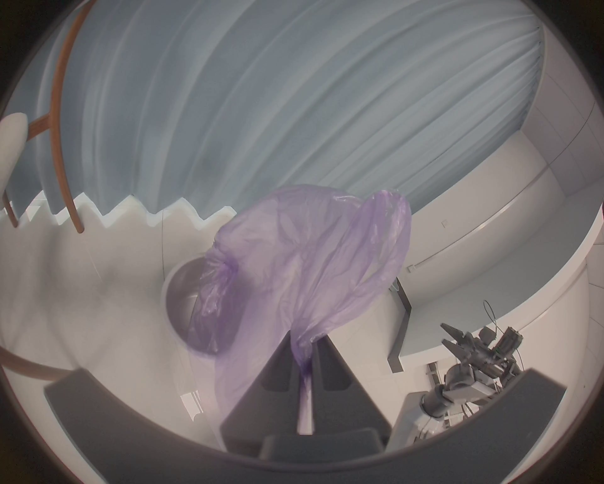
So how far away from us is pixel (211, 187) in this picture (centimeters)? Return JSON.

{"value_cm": 47.0}

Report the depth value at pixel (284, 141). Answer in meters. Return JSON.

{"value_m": 0.504}

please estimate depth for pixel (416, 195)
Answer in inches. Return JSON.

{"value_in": 47.7}

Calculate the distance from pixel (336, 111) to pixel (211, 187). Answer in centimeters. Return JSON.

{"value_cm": 46.4}

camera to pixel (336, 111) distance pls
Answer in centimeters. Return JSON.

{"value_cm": 42.1}

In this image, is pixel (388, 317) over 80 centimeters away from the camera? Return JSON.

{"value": true}

